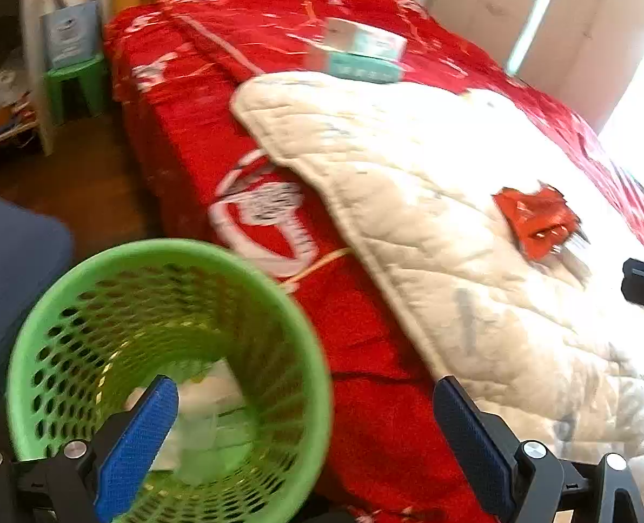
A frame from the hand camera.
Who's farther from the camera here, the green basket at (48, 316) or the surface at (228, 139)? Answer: The surface at (228, 139).
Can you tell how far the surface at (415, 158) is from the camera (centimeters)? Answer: Approx. 31.2 centimeters.
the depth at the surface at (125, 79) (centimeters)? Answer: Approx. 70.3 centimeters.
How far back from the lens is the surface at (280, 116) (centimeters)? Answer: Approx. 37.1 centimeters.
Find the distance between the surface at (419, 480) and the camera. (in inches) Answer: Approx. 7.6 inches.
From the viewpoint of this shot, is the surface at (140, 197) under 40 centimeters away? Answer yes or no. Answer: No.
